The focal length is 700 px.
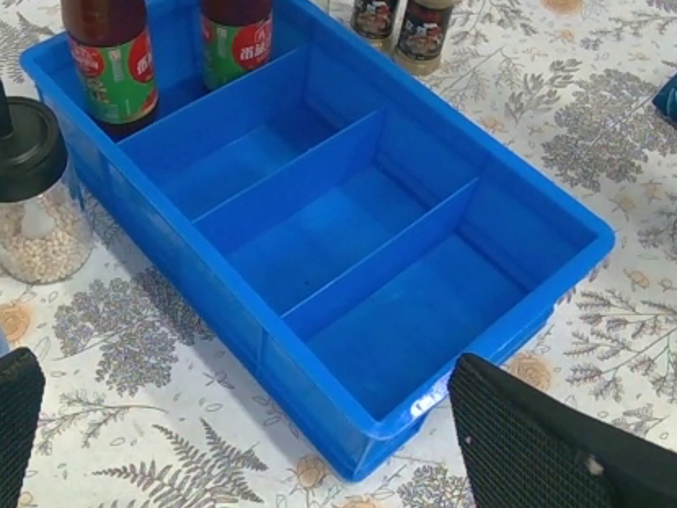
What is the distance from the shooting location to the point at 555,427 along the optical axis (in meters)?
0.103

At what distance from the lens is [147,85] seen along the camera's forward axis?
46.7cm

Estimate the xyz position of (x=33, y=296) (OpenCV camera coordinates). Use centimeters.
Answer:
(-20.0, 2.8, 44.0)

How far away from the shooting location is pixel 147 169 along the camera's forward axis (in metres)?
0.480

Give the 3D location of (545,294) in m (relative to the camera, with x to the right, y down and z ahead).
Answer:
(0.109, 0.022, 0.388)

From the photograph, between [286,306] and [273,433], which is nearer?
[273,433]

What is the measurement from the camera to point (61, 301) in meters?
0.441

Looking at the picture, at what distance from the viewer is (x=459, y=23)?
658 millimetres

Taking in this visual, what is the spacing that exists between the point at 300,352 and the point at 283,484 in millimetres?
94

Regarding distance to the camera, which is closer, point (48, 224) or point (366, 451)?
point (366, 451)

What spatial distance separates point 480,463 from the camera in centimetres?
13.3

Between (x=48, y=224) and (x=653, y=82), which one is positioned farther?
(x=653, y=82)

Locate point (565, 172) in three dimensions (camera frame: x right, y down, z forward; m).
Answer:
(0.172, -0.062, 0.563)

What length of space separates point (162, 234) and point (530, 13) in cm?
43.7

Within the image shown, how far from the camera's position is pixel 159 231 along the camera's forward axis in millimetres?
419

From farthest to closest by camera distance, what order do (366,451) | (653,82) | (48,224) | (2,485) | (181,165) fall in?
(653,82) > (181,165) > (48,224) > (366,451) > (2,485)

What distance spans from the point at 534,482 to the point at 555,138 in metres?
0.513

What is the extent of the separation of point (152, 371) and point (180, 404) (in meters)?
0.028

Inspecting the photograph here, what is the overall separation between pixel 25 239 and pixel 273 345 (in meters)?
0.169

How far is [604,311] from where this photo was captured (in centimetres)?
49.2

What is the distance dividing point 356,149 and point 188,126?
119 mm

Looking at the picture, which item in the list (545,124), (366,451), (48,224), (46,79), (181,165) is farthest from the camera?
(545,124)

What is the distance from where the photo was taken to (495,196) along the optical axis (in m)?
0.462
